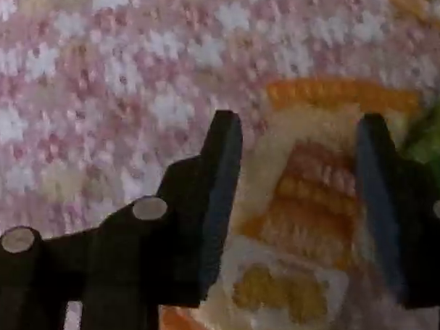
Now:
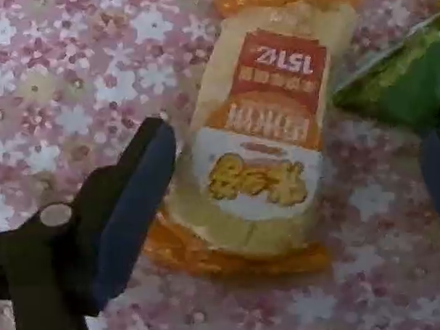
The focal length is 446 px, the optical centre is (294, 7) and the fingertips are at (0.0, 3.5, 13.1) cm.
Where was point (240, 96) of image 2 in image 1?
[279, 209]
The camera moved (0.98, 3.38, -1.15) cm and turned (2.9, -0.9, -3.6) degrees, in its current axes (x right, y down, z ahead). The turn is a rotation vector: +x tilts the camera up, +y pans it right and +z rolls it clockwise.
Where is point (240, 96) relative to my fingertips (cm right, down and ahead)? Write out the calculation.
Match in image 1: (279, 209)
Lens distortion: too large to triangulate
Depth ≈ 12.5 cm
Right of the camera = (x - centre x) · depth / focal length = (240 - 294) · 12.5 / 446 = -1.5 cm
Down from the camera = (y - centre y) · depth / focal length = (96 - 7) · 12.5 / 446 = 2.5 cm
From the fingertips = (right, down, depth) - fingertips = (-1.5, 2.5, 12.5) - (0.0, 3.5, 13.1) = (-1.5, -1.0, -0.6) cm
Between the fingers? maybe
